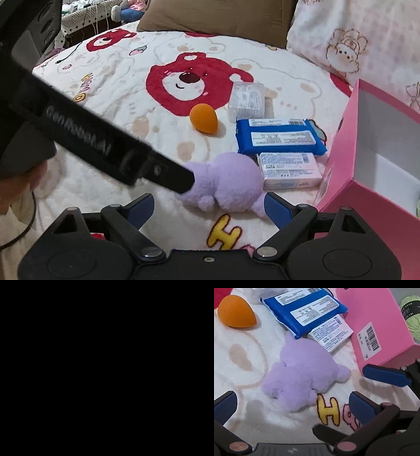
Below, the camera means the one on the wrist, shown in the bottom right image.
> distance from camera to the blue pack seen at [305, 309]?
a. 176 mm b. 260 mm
b. 260 mm
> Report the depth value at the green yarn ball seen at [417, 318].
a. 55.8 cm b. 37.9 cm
b. 37.9 cm
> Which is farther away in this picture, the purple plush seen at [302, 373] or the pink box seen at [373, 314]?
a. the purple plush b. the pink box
b. the pink box
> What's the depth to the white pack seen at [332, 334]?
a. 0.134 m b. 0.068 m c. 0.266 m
c. 0.266 m
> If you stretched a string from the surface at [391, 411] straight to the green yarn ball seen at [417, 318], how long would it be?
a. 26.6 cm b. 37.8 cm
b. 37.8 cm
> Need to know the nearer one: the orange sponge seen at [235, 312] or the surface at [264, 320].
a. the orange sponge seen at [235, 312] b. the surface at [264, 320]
a. the orange sponge seen at [235, 312]
